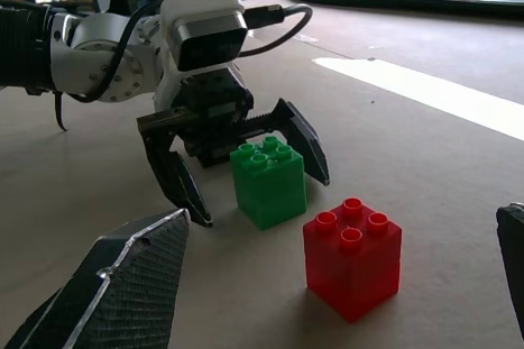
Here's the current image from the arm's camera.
Input: Suppose the photo fades out column by column, beginning on the right. Is the red cube near column 351, row 241 gone before the middle of the picture?
(a) yes
(b) no
Output: (a) yes
Input: If the red cube near column 351, row 241 were packed so it is in the same image column as the green cube near column 269, row 176, would that mean pushing it left?
(a) no
(b) yes
Output: (b) yes
